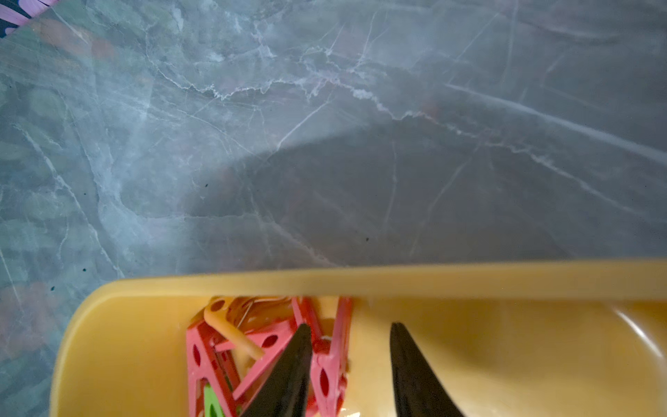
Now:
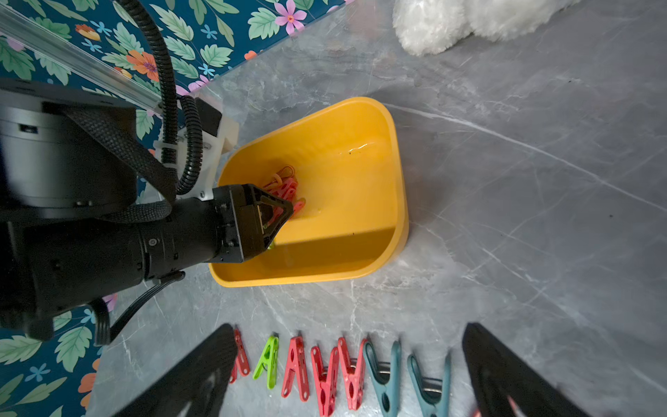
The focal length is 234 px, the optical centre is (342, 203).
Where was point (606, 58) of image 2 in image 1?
out of view
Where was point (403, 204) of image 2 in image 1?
out of view
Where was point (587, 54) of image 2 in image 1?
out of view
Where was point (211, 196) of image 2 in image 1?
moved
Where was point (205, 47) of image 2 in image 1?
out of view
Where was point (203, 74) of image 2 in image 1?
out of view
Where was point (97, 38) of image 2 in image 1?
out of view
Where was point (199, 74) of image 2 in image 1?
out of view
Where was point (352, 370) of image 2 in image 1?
out of view
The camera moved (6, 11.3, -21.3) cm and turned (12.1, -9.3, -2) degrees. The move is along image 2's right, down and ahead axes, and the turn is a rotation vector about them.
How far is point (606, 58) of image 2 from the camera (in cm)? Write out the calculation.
In image 1: out of view, so can't triangulate
Estimated depth ≈ 20.0 cm
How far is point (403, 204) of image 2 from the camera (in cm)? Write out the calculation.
In image 1: out of view, so can't triangulate
Estimated depth ≈ 18.5 cm
